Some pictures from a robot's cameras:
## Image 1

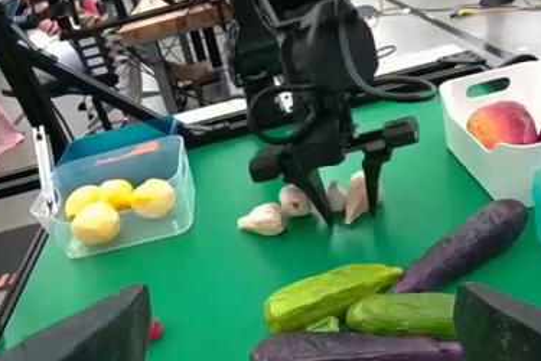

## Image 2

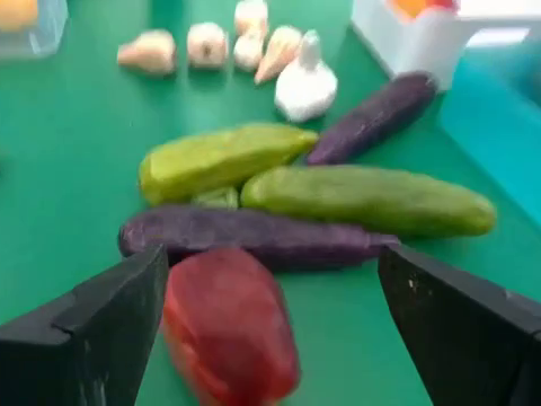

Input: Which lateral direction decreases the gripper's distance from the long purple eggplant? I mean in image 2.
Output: Right.
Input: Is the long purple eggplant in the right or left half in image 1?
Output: Right.
